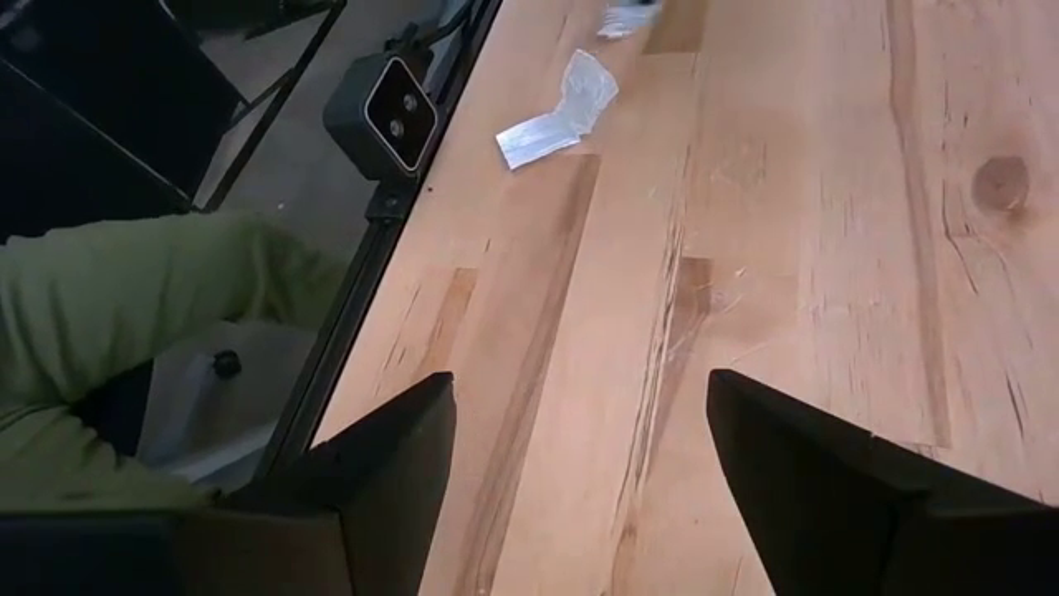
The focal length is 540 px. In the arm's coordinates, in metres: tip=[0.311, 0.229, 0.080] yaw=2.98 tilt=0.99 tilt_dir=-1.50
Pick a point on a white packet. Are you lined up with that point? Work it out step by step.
White packet: pixel (553, 131)
Spot straight below the gripper: (658, 491)
Offset right in the image ~ -0.031 m
Offset up in the image ~ 0.177 m
Image right, in the arm's axes = (cos(yaw), sin(yaw)) = (cos(2.98), sin(2.98)) = (-0.987, 0.161)
Image up, in the arm's axes = (-sin(yaw), cos(yaw)) = (-0.161, -0.987)
Move = offset right * image right + offset up * image up = -0.031 * (-0.987, 0.161) + 0.177 * (-0.161, -0.987) = (0.002, -0.180) m
New position = tip + move = (0.311, 0.229) + (0.002, -0.180) = (0.313, 0.049) m
Distance to move = sqrt(0.002**2 + (-0.180)**2) = 0.180 m
Lined up (within 0.02 m)? 0.180 >= 0.02, so no
